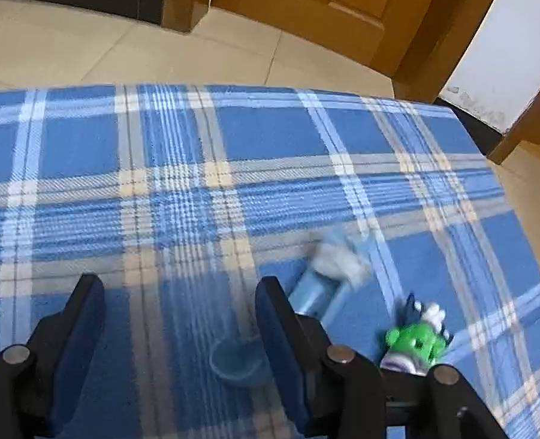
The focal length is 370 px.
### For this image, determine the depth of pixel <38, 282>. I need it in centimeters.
I'd estimate 10.9 centimeters.

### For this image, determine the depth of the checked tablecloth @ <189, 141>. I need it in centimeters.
I'd estimate 16.2 centimeters.

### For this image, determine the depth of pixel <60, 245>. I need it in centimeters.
I'd estimate 11.8 centimeters.

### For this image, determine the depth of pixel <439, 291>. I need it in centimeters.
I'd estimate 16.4 centimeters.

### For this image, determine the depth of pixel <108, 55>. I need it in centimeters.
I'd estimate 99.5 centimeters.

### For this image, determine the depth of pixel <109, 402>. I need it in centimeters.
I'd estimate 9.9 centimeters.

